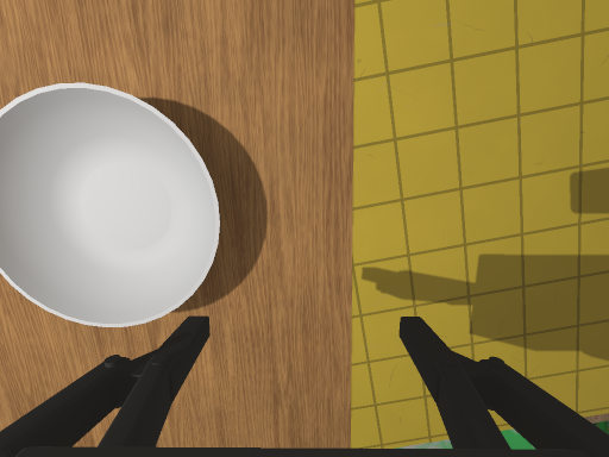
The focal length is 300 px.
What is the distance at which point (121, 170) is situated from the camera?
24.1 cm

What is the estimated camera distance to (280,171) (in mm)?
246

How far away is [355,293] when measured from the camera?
0.27 meters

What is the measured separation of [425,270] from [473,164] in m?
0.10

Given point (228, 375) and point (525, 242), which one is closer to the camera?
point (525, 242)

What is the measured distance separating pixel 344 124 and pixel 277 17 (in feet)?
0.29

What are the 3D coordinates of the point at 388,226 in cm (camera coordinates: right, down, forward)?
(7.1, -0.2, 25.9)

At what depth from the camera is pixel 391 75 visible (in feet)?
0.76

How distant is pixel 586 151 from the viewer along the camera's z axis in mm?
247

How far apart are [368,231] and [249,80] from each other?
152mm

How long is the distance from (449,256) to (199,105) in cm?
24.1

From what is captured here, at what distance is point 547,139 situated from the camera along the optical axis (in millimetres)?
244

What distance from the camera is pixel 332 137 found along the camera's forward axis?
0.790 ft

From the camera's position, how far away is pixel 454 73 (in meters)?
0.23

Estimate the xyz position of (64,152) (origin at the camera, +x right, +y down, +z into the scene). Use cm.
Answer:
(-18.1, -5.7, 23.1)

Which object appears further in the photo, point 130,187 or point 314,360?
point 314,360

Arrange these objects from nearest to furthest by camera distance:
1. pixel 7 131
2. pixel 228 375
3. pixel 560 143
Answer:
pixel 7 131, pixel 560 143, pixel 228 375

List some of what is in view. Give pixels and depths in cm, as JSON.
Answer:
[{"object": "bowl", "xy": [102, 206], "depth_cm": 24.7}]
